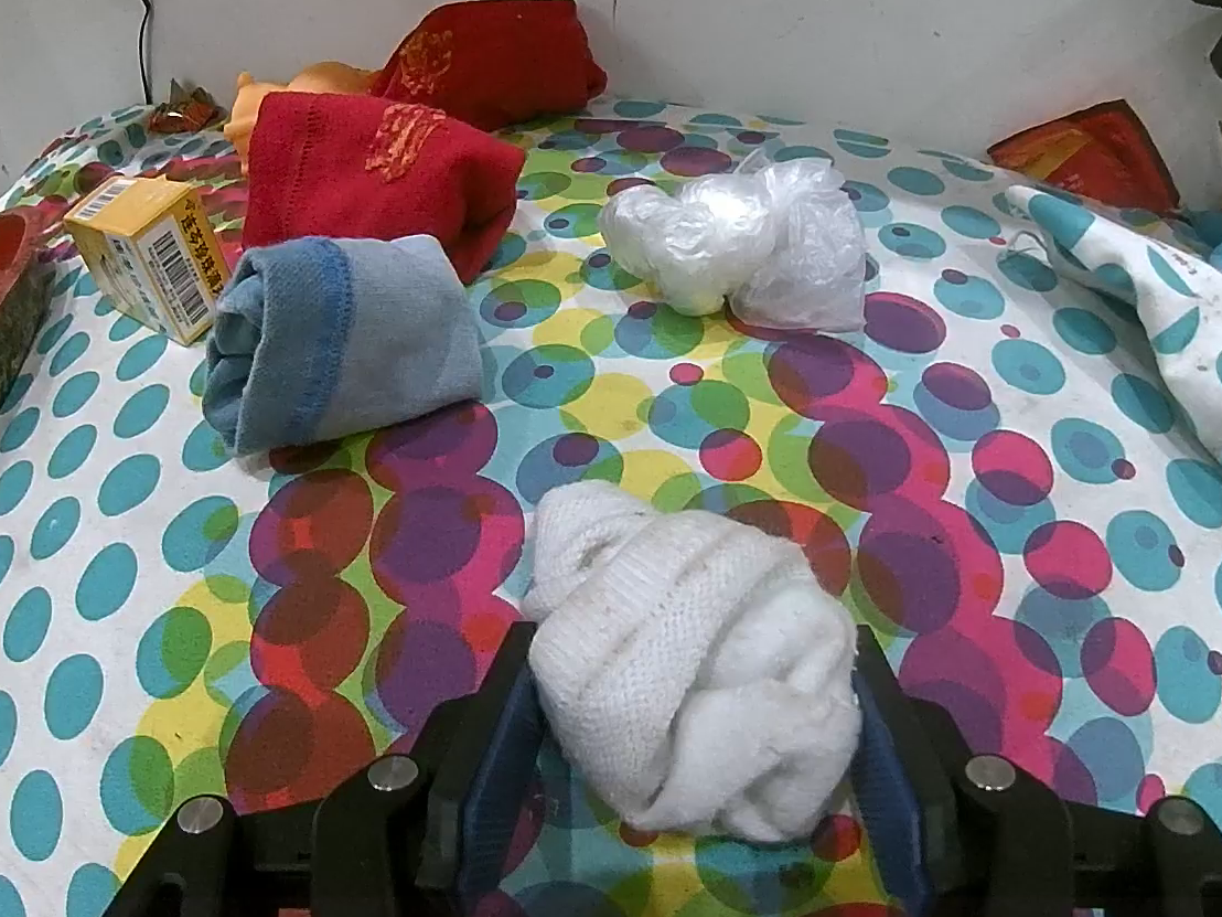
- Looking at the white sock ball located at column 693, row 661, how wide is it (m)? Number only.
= 0.050
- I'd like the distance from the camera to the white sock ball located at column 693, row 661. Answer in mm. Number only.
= 95
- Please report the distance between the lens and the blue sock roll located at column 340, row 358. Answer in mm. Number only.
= 139
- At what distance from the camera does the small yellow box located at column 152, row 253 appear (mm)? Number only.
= 164
